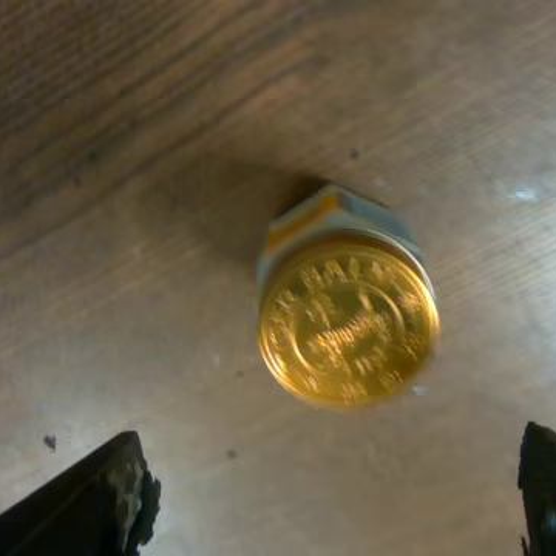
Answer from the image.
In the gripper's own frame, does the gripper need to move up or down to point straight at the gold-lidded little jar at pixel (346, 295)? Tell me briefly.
It's up.
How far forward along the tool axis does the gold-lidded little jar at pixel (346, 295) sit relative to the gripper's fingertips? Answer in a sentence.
The fingertips would come level with the gold-lidded little jar at pixel (346, 295) after a forward move of 2.0 cm.
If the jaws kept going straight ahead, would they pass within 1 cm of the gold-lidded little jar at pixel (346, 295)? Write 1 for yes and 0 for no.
0
